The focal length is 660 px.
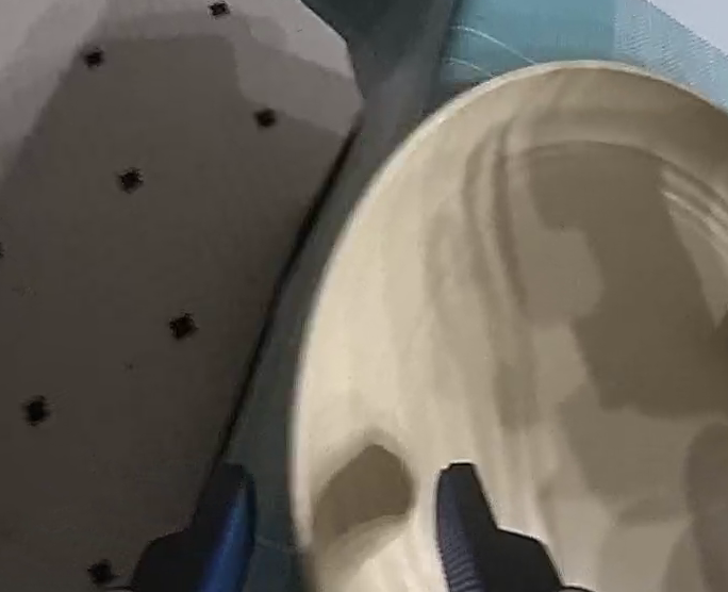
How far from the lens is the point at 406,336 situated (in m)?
0.14

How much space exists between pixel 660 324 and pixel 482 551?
0.10 m

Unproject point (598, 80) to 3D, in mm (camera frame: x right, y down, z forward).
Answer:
(61, -56, 156)

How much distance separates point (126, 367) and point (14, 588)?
220 millimetres

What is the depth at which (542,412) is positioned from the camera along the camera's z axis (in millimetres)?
150

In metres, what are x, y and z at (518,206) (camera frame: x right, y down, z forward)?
(0.038, -0.022, 0.157)

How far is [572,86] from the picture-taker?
154 mm

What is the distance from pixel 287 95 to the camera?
2.142 ft

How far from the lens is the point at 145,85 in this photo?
23.96 inches

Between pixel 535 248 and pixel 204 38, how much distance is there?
0.59 m

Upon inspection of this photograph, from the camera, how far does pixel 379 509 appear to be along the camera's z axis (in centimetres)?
12.6

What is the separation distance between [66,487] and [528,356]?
47.1 cm

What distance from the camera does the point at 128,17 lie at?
624mm

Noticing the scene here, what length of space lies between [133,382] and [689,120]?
1.593 ft

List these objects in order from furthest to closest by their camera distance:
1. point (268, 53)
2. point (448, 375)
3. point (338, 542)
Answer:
1. point (268, 53)
2. point (448, 375)
3. point (338, 542)

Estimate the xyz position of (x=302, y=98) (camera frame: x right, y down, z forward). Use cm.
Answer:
(-6.3, -20.6, 65.8)

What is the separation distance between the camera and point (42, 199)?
1.799ft

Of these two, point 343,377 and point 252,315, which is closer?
point 343,377

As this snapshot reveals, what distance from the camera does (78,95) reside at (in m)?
0.58

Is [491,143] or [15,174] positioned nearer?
[491,143]

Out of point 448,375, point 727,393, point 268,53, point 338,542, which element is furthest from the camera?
point 268,53

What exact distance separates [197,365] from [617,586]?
18.18 inches

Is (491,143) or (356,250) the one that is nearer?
(356,250)
